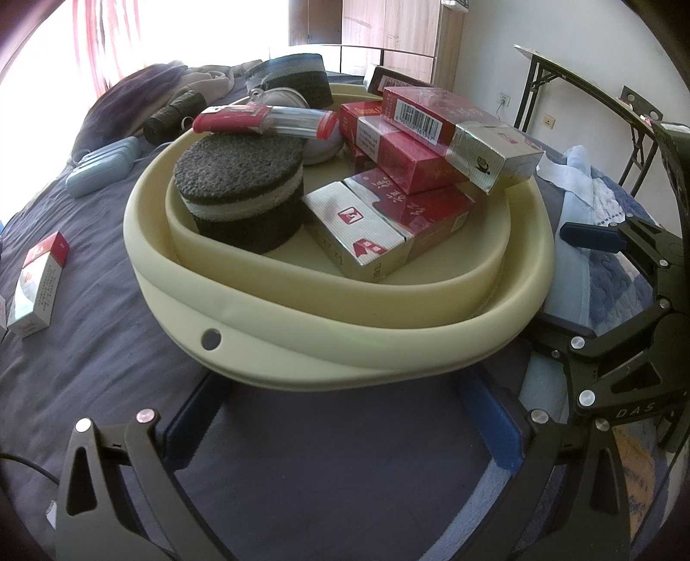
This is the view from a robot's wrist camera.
How far apart are the spot at 328,126 and the spot at 491,343 in real space, point to point (inches)?

4.7

How far apart are the spot at 529,365 and the spot at 294,468 in real space, point to point (inches)?

4.6

How far apart are the spot at 142,401 and the spot at 363,258 in real space, point to point (inches)?

4.7

What depth would a depth sensor at the camera report for the spot at 328,126 (inches)?

4.6

What's the camera's distance to the spot at 142,401 (inches)?

3.4

Let me know the depth of the spot at 421,190. Give it in inches.

5.2

Tell which is farther away: the spot at 491,343 or the spot at 529,365.

spot at 529,365

